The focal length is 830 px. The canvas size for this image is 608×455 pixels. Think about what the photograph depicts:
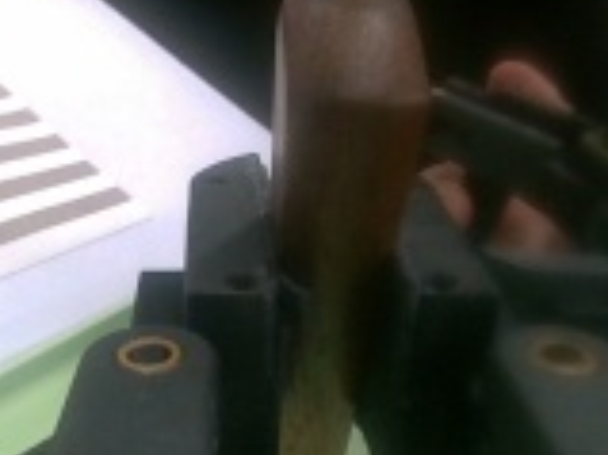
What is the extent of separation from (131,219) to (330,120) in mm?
346

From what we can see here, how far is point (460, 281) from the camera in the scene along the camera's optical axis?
0.080 m

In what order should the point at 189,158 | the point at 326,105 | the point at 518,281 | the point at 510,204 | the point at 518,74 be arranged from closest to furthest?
the point at 326,105 < the point at 518,281 < the point at 510,204 < the point at 518,74 < the point at 189,158

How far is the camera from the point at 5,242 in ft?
1.104

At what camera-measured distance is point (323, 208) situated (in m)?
0.082

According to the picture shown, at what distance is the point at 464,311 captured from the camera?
0.079 meters

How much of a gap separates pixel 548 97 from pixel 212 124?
307 mm

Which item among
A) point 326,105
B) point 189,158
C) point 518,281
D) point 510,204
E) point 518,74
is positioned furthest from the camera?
point 189,158

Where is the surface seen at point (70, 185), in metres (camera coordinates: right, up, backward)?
(-0.116, 0.021, -0.403)

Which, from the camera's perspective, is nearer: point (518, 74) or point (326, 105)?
point (326, 105)

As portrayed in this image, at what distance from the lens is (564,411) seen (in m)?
0.068

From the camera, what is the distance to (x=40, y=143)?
0.418m

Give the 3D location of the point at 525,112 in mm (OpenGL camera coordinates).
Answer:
(75, 40, -294)

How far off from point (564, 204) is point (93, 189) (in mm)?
235

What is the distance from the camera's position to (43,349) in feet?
0.918

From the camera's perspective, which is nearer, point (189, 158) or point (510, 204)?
point (510, 204)

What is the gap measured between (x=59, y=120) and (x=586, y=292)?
1.078 ft

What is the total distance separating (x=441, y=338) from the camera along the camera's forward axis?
7.9cm

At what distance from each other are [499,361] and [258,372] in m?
0.022

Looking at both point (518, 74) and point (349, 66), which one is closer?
point (349, 66)

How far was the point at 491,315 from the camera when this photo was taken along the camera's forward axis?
0.261ft

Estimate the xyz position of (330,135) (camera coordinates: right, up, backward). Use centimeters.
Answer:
(0.2, 0.9, -7.7)

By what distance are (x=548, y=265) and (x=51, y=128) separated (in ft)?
1.030
